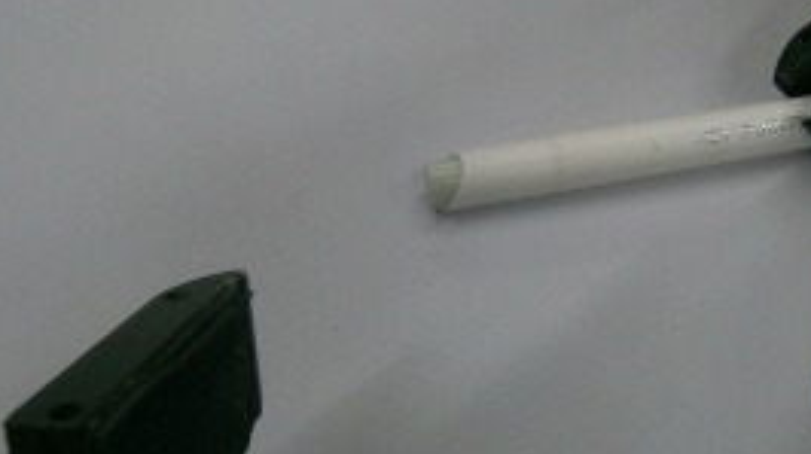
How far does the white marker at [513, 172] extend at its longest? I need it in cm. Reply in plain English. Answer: The physical length of the white marker at [513, 172] comes to roughly 8.8 centimeters.
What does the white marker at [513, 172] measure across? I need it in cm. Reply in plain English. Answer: The width of the white marker at [513, 172] is 1.2 centimeters.
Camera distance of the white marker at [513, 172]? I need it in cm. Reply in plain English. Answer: The estimated depth of the white marker at [513, 172] from the camera is 14.9 centimeters.
